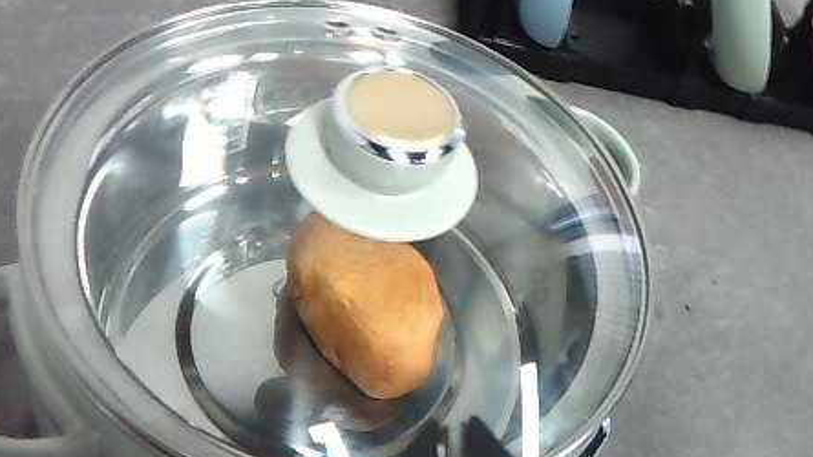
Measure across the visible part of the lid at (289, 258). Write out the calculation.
Actual size ≈ 24.0 cm
Edge pixels: (32, 300), (631, 203)
Apparent size = sqrt((631 - 32)^2 + (300 - 203)^2) = 607 px
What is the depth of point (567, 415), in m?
0.308
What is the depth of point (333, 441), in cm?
37.6
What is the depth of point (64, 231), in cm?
29.5
